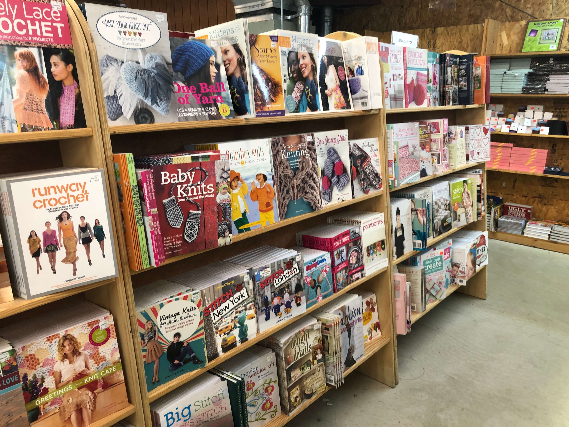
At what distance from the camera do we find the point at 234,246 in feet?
6.90

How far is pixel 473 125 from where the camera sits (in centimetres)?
332

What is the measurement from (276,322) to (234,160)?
2.44 ft

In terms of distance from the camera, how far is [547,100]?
15.8 feet

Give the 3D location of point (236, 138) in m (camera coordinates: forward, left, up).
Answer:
(2.02, 0.22, 0.35)

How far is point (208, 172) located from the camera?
1457 millimetres

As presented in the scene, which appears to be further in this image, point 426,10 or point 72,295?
point 426,10

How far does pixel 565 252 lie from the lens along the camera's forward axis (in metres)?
4.64

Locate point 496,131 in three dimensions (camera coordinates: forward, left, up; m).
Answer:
(5.04, -2.46, 0.96)

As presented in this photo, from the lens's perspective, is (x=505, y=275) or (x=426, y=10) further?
(x=426, y=10)

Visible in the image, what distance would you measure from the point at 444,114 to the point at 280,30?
2130 millimetres

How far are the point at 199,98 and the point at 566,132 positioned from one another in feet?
14.8

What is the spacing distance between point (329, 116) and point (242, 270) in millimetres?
837

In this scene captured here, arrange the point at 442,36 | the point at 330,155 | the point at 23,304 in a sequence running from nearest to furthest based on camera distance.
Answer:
the point at 23,304, the point at 330,155, the point at 442,36

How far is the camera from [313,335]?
214cm

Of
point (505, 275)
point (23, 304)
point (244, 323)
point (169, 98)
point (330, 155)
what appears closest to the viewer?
point (23, 304)

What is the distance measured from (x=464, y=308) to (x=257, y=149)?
2.70 meters

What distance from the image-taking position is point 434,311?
360 cm

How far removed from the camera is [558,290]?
378cm

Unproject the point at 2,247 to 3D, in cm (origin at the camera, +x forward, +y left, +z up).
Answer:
(112, 73, -9)

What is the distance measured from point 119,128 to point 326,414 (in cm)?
193

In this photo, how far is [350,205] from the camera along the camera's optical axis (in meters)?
2.56

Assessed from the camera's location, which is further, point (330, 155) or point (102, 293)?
point (330, 155)
